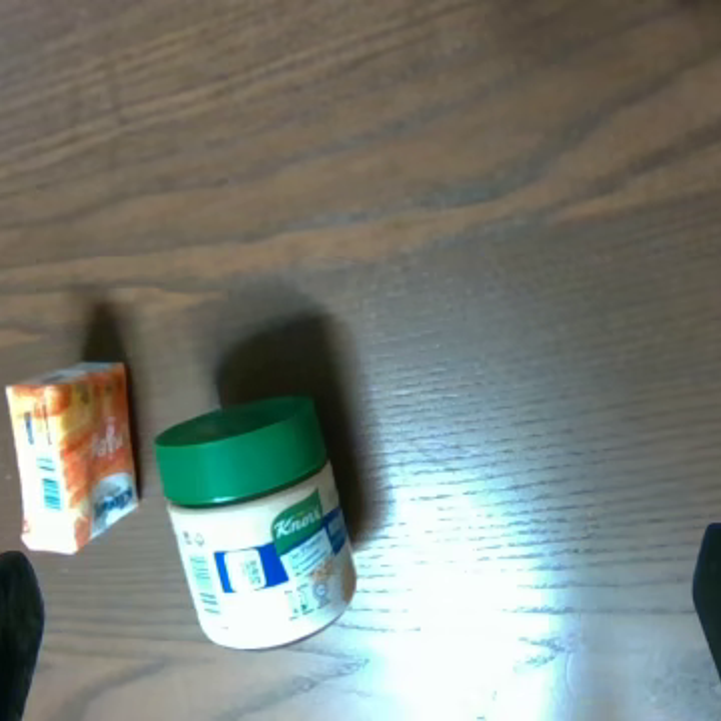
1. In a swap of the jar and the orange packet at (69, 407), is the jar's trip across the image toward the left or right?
left
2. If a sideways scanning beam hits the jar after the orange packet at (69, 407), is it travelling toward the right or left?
right
